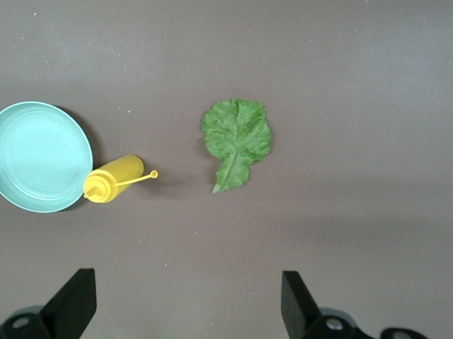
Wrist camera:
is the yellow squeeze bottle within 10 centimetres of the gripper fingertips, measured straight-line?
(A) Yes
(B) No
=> (B)
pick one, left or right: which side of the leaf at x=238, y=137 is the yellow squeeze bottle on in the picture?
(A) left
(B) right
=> (A)
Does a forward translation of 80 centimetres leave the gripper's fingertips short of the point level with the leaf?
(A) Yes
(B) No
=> (B)
